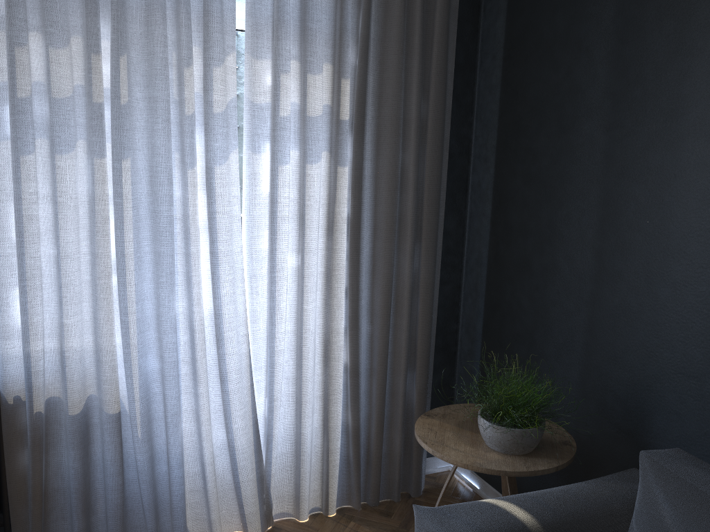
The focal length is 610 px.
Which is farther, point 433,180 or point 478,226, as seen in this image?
point 478,226

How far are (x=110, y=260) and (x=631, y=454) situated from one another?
2.01 metres

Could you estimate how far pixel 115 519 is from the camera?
2402 millimetres

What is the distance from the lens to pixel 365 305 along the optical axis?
2.75 meters

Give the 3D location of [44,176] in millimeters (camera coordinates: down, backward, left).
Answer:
(-349, -2154, 1090)

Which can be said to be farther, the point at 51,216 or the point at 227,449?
the point at 227,449

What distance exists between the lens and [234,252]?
2.44 m

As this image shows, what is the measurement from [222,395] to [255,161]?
950 millimetres

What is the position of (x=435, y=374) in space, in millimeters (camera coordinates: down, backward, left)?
(510, -3180, -418)

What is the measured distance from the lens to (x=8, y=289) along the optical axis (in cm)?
216

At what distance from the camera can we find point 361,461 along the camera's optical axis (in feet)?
9.46

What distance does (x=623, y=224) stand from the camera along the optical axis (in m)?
2.20

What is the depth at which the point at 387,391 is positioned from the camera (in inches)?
113

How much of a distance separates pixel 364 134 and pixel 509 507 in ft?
5.02

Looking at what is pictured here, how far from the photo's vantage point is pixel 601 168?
2281 mm

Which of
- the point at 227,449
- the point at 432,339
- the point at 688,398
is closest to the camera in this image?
the point at 688,398

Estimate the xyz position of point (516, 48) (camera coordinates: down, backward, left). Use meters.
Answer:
(-1.00, -2.70, -0.71)

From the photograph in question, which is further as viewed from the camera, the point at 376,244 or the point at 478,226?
the point at 478,226

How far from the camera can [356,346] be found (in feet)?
8.90

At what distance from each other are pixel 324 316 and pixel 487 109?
1250mm

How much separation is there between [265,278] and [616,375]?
4.59 feet

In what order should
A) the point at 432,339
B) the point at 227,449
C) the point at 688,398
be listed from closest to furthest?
the point at 688,398 < the point at 227,449 < the point at 432,339

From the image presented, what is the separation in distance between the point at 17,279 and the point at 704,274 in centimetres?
230
